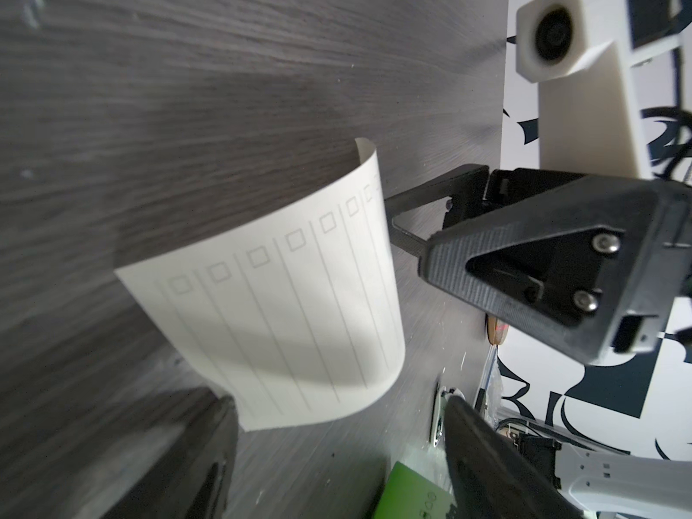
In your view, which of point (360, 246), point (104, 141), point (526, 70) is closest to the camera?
point (104, 141)

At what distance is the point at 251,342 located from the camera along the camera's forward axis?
8.7 cm

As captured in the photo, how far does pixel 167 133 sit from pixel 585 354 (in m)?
0.147

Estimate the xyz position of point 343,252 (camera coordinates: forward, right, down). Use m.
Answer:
(0.088, -0.001, -0.002)

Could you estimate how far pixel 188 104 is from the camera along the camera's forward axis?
7.5 cm

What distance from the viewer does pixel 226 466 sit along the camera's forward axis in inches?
3.58

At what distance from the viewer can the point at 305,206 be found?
0.077 meters

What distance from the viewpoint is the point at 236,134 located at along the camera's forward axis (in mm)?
87

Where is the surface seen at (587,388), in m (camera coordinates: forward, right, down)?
(0.730, 0.578, 0.290)

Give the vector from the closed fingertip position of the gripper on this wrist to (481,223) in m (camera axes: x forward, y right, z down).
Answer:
(0.004, 0.050, -0.059)

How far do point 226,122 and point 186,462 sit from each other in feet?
0.284

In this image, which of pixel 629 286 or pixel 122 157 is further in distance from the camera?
pixel 629 286

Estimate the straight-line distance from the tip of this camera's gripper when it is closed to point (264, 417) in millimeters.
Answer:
27

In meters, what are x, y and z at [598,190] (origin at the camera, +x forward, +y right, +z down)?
(0.098, 0.083, -0.021)

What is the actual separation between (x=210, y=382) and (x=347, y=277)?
54 mm

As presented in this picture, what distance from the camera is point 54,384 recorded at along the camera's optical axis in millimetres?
60

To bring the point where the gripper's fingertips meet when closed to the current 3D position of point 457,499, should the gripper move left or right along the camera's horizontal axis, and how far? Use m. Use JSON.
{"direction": "right", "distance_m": 0.034}

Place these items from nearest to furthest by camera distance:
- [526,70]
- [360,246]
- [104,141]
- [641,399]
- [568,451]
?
1. [104,141]
2. [360,246]
3. [526,70]
4. [568,451]
5. [641,399]

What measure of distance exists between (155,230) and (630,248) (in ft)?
0.452

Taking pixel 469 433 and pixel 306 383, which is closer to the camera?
pixel 469 433

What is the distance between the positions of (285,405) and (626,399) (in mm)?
925

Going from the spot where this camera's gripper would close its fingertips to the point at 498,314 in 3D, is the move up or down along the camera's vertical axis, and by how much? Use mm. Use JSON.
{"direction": "up", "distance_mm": 28}

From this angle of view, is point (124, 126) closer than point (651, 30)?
Yes

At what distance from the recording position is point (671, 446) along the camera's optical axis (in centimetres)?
68.8

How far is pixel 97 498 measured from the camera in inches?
2.73

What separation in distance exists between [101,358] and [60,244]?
2.6 centimetres

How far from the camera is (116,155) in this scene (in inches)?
2.49
